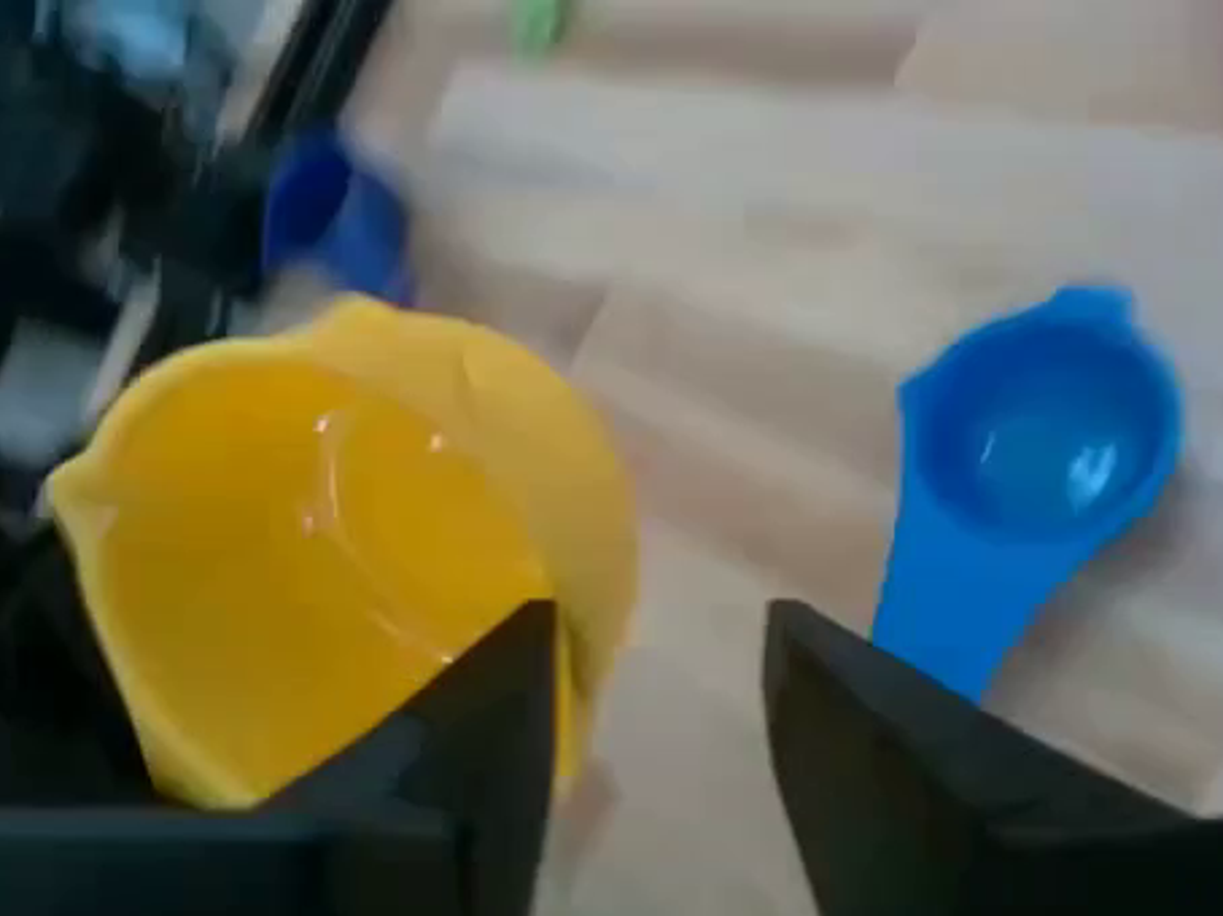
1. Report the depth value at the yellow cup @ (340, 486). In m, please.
It's about 0.146 m away.
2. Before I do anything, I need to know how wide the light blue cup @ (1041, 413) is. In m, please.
It measures about 0.068 m.
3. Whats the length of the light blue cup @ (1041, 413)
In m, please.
It measures roughly 0.099 m.
